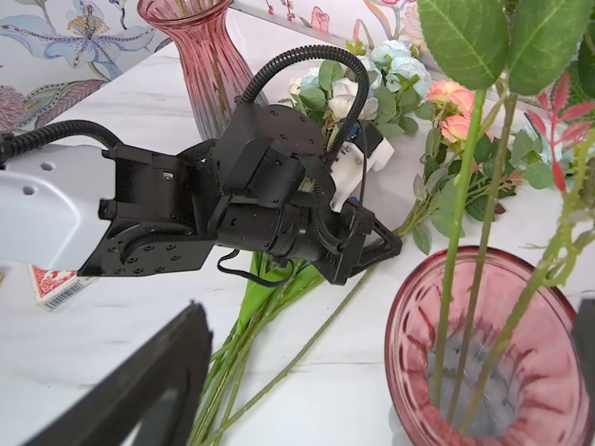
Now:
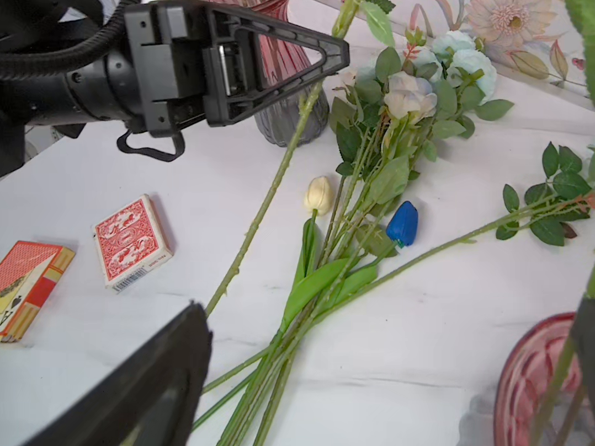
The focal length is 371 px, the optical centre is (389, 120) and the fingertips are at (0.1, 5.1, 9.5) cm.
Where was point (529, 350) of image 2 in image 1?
[423, 284]
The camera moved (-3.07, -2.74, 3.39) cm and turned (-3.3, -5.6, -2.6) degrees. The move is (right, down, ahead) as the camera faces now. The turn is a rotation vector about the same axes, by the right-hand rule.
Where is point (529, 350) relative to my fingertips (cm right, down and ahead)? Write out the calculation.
Match in image 1: (423, 284)
Lens distortion: small
Corrected for the turn = (423, 284) rotated by (3.3, 5.6, 2.6) degrees = (452, 263)
Shift in y = 263 - 350 = -87 px
Pixels from centre = 263 - 120 = 143 px
Depth = (focal length * move down - pixels from centre * move ahead) / shift = (371 * (-2.74) - 143 * 3.39) / (-87) = (-1016.54 - 484.77) / (-87) = -1501.31 / (-87) = 17.3 cm
Right of the camera ~ 6.5 cm
Down from the camera ~ 10.1 cm
From the fingertips = (right, down, depth) - fingertips = (6.5, 10.1, 17.3) - (0.1, 5.1, 9.5) = (6.4, 5.0, 7.8) cm
Between the fingers? no
